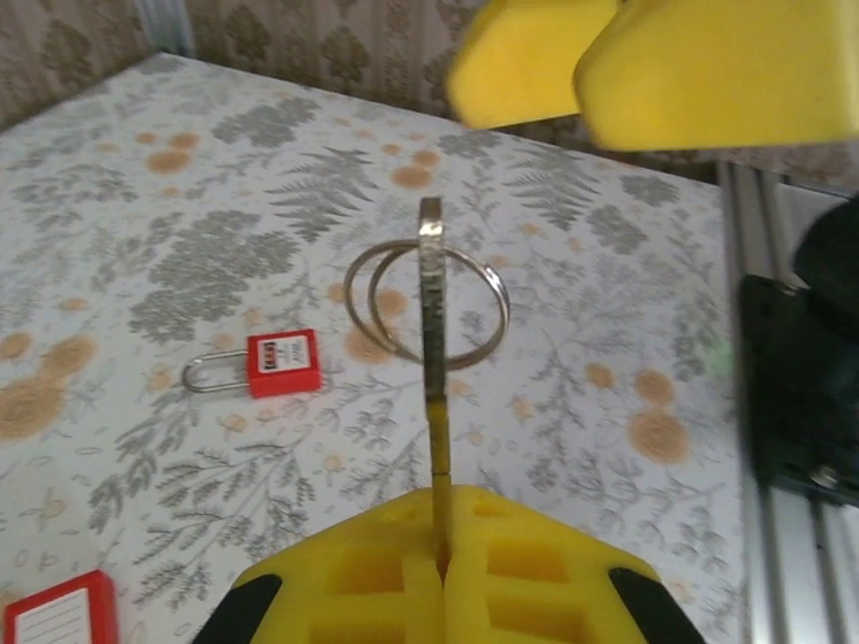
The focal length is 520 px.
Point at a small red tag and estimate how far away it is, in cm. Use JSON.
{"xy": [282, 358], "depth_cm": 33.4}
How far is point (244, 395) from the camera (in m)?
0.337
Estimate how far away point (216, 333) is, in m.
0.370
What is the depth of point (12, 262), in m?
0.400
